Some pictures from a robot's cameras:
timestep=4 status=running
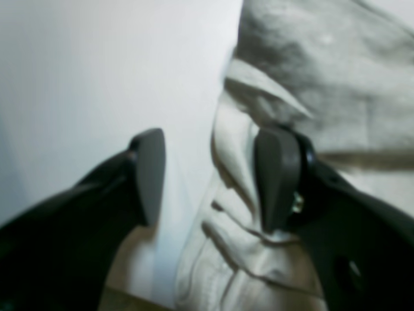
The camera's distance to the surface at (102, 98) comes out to 124 millimetres.
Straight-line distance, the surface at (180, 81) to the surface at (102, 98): 42 millimetres.
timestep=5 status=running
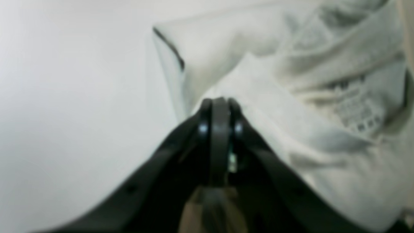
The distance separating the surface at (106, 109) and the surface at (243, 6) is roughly 131 millimetres.
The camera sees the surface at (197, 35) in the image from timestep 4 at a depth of 116 millimetres.
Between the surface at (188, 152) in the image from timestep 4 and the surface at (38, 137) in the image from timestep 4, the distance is 83 millimetres.
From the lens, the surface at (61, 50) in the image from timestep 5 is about 111 millimetres away.
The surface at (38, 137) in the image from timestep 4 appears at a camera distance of 129 millimetres.
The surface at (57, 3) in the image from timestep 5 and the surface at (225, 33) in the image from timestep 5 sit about 105 millimetres from each other.
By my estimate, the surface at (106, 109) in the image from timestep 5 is 118 millimetres from the camera.
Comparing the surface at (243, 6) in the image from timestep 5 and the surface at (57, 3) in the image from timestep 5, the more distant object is the surface at (243, 6) in the image from timestep 5.
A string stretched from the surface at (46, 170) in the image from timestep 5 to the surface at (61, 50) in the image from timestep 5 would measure 62 millimetres.
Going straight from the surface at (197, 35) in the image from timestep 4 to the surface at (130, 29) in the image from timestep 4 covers 35 millimetres.
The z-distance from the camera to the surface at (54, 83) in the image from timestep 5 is 109 millimetres.
